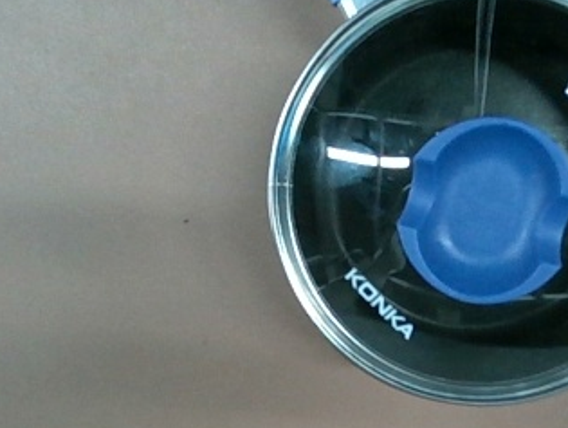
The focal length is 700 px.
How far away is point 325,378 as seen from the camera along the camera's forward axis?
37.9cm

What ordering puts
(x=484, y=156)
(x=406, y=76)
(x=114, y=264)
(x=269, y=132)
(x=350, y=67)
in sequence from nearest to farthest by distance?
1. (x=484, y=156)
2. (x=350, y=67)
3. (x=406, y=76)
4. (x=269, y=132)
5. (x=114, y=264)

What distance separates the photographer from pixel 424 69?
1.122 ft

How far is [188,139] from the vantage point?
383mm

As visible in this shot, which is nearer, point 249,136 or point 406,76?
point 406,76

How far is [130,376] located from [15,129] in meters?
0.146

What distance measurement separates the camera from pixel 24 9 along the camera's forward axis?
396 millimetres

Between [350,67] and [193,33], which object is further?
[193,33]

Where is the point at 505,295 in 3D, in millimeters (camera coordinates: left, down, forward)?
(-73, 27, 223)

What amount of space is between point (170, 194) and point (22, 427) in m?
0.164

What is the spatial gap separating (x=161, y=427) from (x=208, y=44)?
21.0cm

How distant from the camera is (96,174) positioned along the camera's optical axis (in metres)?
0.396

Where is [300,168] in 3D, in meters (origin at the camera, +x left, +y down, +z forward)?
(-0.007, -0.018, 0.290)

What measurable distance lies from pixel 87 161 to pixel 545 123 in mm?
239

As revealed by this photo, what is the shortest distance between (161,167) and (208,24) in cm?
7.7

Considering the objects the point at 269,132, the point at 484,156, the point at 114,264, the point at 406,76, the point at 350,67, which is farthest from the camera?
the point at 114,264

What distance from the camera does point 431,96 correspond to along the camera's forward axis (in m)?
0.345

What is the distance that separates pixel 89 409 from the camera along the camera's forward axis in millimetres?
411

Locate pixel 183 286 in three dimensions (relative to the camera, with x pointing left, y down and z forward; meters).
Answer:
(0.054, 0.040, 0.392)

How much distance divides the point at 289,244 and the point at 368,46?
8.5cm

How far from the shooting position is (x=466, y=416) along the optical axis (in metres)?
0.364

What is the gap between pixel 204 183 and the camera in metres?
0.384

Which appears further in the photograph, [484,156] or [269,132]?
[269,132]
